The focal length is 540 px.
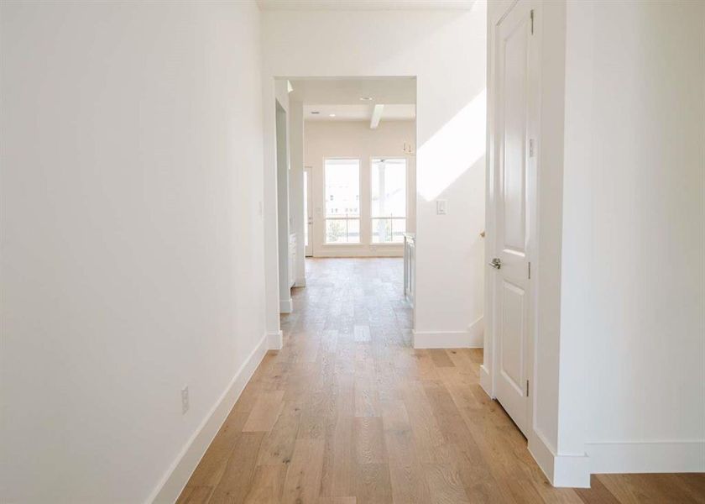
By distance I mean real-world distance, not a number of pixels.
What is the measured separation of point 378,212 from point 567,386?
35.2 ft

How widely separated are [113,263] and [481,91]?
3.55 m

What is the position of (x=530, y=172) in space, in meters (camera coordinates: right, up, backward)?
(0.84, 0.37, -2.51)

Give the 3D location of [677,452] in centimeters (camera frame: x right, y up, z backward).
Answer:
(141, -87, -232)

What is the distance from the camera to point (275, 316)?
4.49 meters

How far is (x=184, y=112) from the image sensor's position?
2.30 meters

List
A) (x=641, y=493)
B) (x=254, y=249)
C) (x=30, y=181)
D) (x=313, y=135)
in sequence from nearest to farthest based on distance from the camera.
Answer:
(x=30, y=181) < (x=641, y=493) < (x=254, y=249) < (x=313, y=135)

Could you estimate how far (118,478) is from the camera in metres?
1.61

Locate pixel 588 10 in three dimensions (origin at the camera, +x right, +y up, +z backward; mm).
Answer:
(916, 935, -2074)

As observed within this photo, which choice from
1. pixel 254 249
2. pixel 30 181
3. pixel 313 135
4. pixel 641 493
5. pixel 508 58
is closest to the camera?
pixel 30 181

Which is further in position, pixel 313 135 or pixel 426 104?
pixel 313 135

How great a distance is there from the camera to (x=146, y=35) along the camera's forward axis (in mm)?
1873

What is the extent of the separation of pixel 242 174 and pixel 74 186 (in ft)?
7.25

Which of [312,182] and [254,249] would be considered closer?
[254,249]

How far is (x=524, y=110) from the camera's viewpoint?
2.63 m

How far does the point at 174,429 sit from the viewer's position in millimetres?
2139

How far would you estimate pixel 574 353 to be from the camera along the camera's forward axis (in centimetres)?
217

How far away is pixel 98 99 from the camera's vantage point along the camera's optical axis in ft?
4.94

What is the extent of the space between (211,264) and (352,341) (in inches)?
87.7

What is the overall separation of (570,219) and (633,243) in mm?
350

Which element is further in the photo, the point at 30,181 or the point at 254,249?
the point at 254,249

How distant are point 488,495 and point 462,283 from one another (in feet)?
8.14

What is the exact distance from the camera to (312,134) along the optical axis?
40.9 ft
